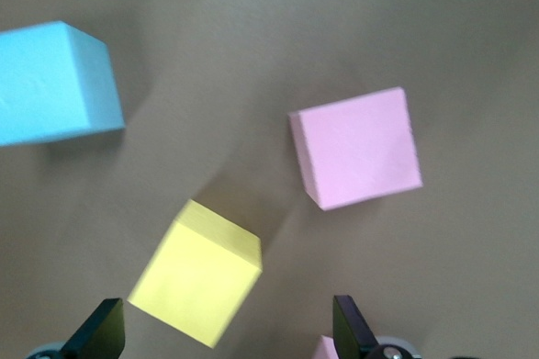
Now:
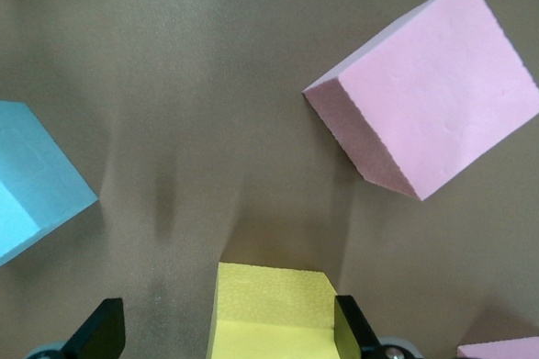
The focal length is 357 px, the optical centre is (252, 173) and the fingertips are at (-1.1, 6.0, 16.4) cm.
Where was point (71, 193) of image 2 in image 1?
[111, 115]
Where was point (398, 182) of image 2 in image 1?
[315, 193]
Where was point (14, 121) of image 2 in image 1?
[96, 53]
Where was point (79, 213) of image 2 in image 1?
[111, 130]
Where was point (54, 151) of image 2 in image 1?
[111, 83]
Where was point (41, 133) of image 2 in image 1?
[108, 68]
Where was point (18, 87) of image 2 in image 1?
[106, 32]
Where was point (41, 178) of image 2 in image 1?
[99, 97]
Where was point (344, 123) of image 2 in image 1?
[301, 145]
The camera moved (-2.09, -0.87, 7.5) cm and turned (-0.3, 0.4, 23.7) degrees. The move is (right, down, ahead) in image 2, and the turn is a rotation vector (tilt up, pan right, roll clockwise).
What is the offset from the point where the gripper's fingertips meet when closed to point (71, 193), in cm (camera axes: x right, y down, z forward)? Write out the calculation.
In image 1: (111, 115)
Lens distortion: small
Without the rotation = (111, 115) rotated by (0.3, -0.4, -23.7) degrees = (96, 175)
Shift in x = 96 - 71 = 25 px
Pixels from centre = 96 - 252 = -156 px
Depth = (focal length * move right - pixels from centre * move ahead) / shift = (357 * (-2.09) - (-156) * 7.5) / 25 = (-746.13 - (-1170)) / 25 = 423.87 / 25 = 17.0 cm
Right of the camera = (x - centre x) * depth / focal length = (71 - 252) * 17.0 / 357 = -8.6 cm
Down from the camera = (y - centre y) * depth / focal length = (193 - 173) * 17.0 / 357 = 1.0 cm
Offset = (right, down, depth) - fingertips = (-8.6, 1.0, 17.0) - (-1.1, 6.0, 16.4) = (-7.5, -5.0, 0.6) cm
Between the fingers? no
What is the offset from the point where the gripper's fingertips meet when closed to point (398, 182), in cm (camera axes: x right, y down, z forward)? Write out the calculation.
In image 1: (315, 193)
Lens distortion: small
Without the rotation = (315, 193) rotated by (0.3, -0.4, -23.7) degrees = (315, 165)
Shift in x = 315 - 398 = -83 px
Pixels from centre = 315 - 252 = 63 px
Depth = (focal length * move right - pixels from centre * move ahead) / shift = (357 * (-2.09) - 63 * 7.5) / (-83) = (-746.13 - 472.5) / (-83) = -1218.63 / (-83) = 14.7 cm
Right of the camera = (x - centre x) * depth / focal length = (398 - 252) * 14.7 / 357 = 6.0 cm
Down from the camera = (y - centre y) * depth / focal length = (182 - 173) * 14.7 / 357 = 0.4 cm
Offset = (right, down, depth) - fingertips = (6.0, 0.4, 14.7) - (-1.1, 6.0, 16.4) = (7.1, -5.6, -1.7) cm
Between the fingers? no
